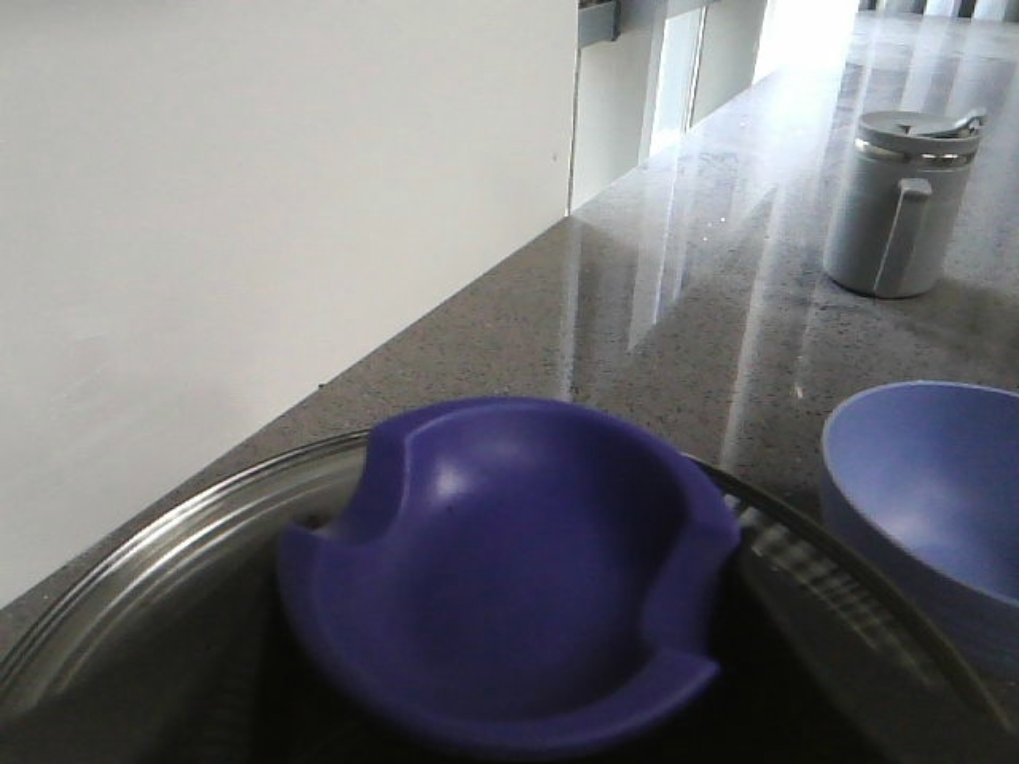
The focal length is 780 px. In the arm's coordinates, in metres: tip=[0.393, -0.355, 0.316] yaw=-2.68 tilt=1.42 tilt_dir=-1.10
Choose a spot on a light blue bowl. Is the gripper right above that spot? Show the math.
Light blue bowl: at (921, 454)
Where the gripper would land: (507, 573)
Gap right in the image: about 0.195 m
Gap up in the image: about 0.218 m
Image right, in the arm's axes = (cos(yaw), sin(yaw)) = (cos(-2.68), sin(-2.68)) = (-0.895, -0.445)
Image up, in the arm's axes = (-sin(yaw), cos(yaw)) = (0.445, -0.895)
Move = gap right * image right + gap up * image up = 0.195 * (-0.895, -0.445) + 0.218 * (0.445, -0.895) = (-0.078, -0.282) m
Target = tip + move = (0.393, -0.355) + (-0.078, -0.282) = (0.315, -0.637) m
Length of the move = sqrt((-0.078)^2 + (-0.282)^2) = 0.293 m
Lined up (within 0.02 m)? 0.293 >= 0.02, so no
